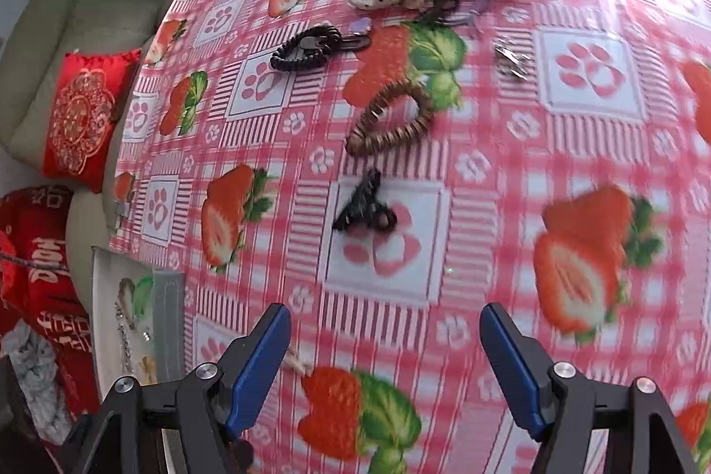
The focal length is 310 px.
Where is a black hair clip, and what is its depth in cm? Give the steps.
Location: (362, 207)
Edge pixels: (351, 195), (395, 224)
Span in the image = √((395 − 351)² + (224 − 195)²) = 53 px
Physical span ≈ 3.0 cm
Distance from the camera = focal length × physical span / span in the image = 310 × 3.0 / 53 = 17.5 cm
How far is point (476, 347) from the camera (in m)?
0.158
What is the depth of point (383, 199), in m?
0.186
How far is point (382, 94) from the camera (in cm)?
17.5
